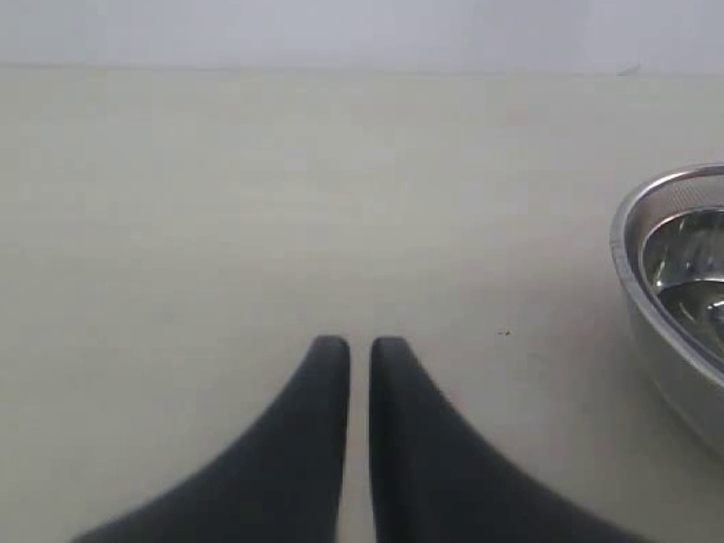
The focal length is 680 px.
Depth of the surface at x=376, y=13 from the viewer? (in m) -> Maybe 0.641m.
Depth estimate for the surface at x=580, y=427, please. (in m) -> The surface at x=580, y=427 sits about 0.333m away.
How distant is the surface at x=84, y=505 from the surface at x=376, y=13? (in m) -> Best guess: 0.506m.
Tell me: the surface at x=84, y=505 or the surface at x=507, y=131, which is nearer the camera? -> The surface at x=84, y=505, by the look of it.
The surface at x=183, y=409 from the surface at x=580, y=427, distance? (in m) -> Looks like 0.191m.
